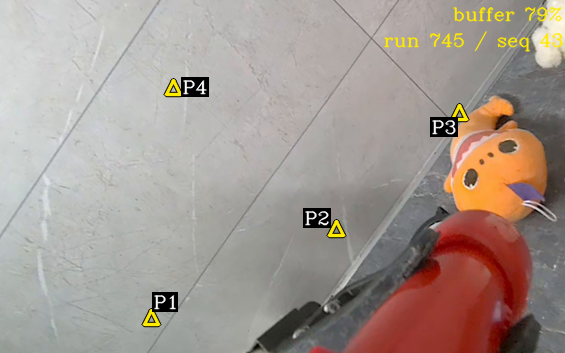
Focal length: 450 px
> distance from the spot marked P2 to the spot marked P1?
approximately 12.4 in
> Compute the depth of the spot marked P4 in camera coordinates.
approximately 25.2 in
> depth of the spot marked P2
approximately 30.8 in
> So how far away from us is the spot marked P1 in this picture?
approximately 30.1 in
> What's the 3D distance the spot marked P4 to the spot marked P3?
approximately 18.2 in
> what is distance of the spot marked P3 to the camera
approximately 29.7 in
